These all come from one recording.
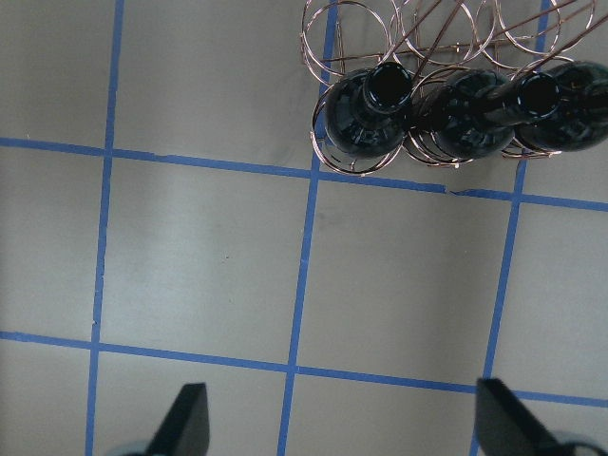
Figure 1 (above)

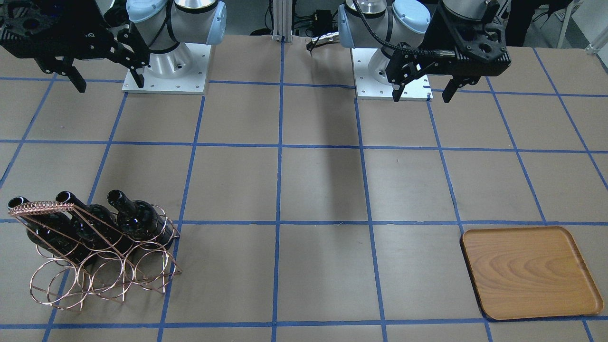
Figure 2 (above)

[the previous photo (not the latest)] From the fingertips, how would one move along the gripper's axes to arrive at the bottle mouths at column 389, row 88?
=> Right: 0.036 meters, then up: 0.131 meters, then forward: 0.109 meters.
